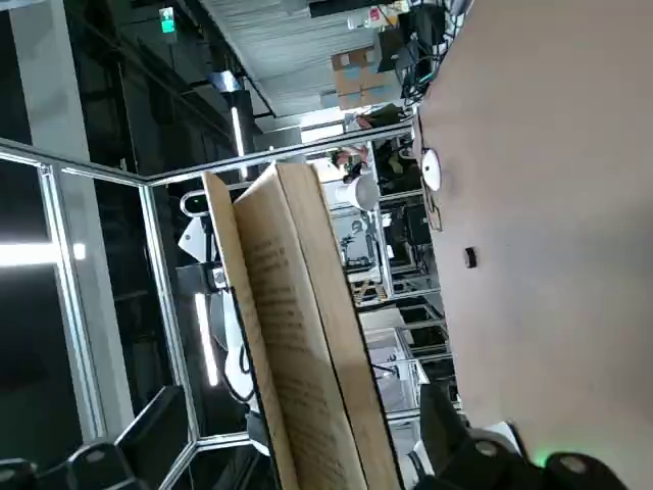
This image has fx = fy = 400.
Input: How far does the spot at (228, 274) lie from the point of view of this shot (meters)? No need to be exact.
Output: 0.18 meters
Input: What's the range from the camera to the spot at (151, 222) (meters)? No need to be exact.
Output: 1.71 meters
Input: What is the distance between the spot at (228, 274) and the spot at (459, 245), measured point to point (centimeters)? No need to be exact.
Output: 109 centimeters
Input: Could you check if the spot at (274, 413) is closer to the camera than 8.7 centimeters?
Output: no
